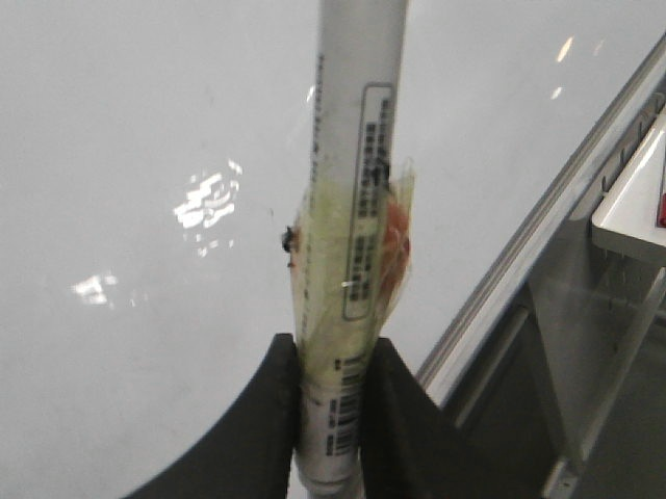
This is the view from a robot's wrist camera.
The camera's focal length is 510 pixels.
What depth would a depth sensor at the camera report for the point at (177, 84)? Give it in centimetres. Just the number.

22.2

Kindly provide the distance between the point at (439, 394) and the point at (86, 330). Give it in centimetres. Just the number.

15.9

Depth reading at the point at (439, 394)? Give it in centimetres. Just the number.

24.8

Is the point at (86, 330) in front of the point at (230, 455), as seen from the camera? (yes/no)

No.

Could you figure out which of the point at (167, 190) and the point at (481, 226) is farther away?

point at (481, 226)

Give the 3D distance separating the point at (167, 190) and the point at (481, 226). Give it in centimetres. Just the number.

16.2

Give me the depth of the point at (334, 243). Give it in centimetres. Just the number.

9.2

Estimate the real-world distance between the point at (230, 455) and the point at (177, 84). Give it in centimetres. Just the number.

18.7

